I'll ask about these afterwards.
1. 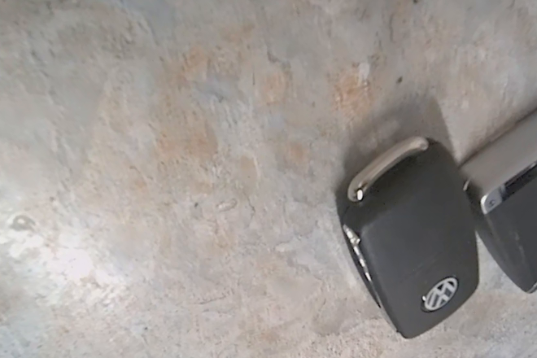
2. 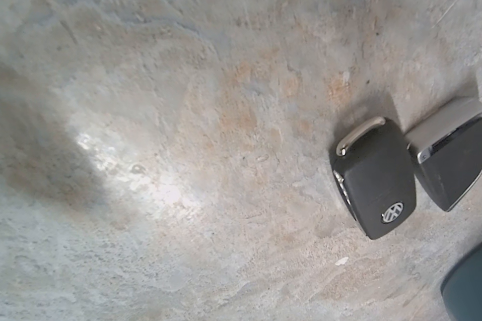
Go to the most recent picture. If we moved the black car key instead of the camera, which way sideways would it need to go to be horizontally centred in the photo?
Left

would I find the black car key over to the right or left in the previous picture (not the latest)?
Right

